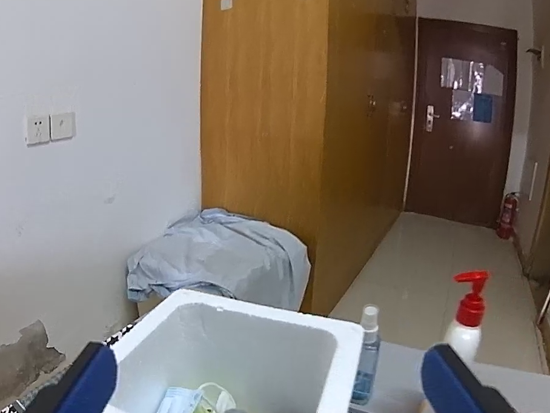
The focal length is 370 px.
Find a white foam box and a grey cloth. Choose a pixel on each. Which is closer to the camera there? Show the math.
White foam box: at (286, 364), depth ~ 31.1 cm
Grey cloth: at (218, 251), depth ~ 138.4 cm
Compare the depths: 31.1 < 138.4
Answer: white foam box
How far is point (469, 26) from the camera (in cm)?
280.4
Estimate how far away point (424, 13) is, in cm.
297.3
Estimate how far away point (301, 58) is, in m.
1.296
